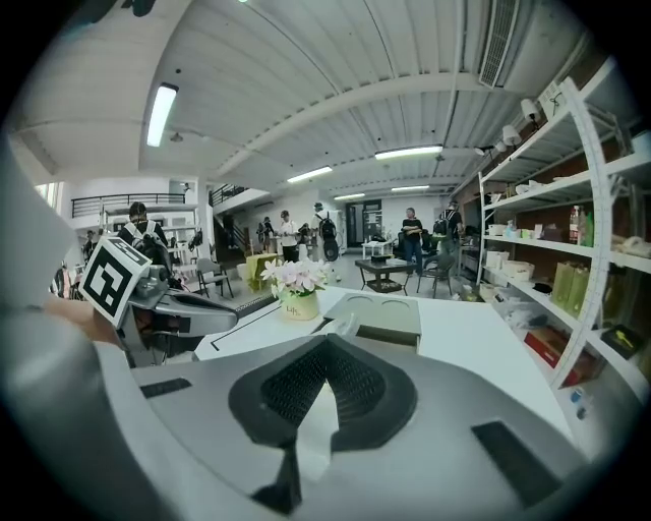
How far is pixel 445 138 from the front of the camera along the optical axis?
1998mm

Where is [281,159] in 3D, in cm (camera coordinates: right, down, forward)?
(-101.1, -223.6, 297.6)

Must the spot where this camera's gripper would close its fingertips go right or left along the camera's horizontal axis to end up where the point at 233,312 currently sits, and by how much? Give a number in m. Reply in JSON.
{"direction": "left", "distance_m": 0.116}

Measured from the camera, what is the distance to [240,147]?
7.403 ft

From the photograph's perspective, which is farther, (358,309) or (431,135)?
(431,135)

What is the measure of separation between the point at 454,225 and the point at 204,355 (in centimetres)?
364.0

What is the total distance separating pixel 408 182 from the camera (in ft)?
14.031

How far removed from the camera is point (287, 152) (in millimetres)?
2727

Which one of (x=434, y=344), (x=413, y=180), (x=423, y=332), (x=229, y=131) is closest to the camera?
(x=434, y=344)

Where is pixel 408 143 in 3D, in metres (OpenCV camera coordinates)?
(1.655, -2.370, 2.478)

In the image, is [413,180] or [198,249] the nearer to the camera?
[198,249]

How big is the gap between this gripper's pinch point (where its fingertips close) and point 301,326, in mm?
356

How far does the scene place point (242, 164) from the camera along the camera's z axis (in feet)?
9.298

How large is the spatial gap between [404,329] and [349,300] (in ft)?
0.653

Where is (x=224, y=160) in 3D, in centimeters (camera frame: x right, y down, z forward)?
(-220.8, -215.4, 260.4)

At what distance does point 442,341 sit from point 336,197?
5.227 meters

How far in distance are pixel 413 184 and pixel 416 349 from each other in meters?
5.362

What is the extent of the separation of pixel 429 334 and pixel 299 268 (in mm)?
390

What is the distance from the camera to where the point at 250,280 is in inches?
111.62

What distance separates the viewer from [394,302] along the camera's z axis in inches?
17.11

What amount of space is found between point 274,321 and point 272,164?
3729 millimetres

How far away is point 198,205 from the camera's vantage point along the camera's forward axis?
2.735 m

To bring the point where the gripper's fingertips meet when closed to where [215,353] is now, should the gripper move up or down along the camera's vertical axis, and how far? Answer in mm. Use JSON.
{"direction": "down", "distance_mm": 173}

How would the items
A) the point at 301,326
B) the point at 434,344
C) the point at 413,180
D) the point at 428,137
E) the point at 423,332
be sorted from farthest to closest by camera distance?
the point at 413,180
the point at 428,137
the point at 301,326
the point at 423,332
the point at 434,344

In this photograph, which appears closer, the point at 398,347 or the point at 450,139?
the point at 398,347

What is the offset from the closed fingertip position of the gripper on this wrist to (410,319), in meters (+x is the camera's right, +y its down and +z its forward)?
(0.212, 0.091, 0.232)

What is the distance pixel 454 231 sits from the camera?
249.7 centimetres
